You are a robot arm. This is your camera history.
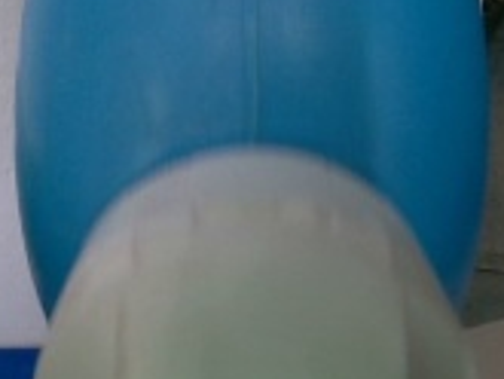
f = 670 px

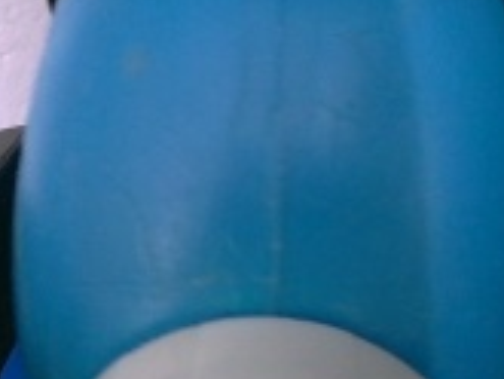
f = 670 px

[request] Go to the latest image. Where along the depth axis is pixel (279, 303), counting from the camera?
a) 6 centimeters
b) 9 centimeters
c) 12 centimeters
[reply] a
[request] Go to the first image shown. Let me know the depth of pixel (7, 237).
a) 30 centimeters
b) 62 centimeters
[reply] a
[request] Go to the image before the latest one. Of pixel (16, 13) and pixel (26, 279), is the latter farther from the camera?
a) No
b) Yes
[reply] b
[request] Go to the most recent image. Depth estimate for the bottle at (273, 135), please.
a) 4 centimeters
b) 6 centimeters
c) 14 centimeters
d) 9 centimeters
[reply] b
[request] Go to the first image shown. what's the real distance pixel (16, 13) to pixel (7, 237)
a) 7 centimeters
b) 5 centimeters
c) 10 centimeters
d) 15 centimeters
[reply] c
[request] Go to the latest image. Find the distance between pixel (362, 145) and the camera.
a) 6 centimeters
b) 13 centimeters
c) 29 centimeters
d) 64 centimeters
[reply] a
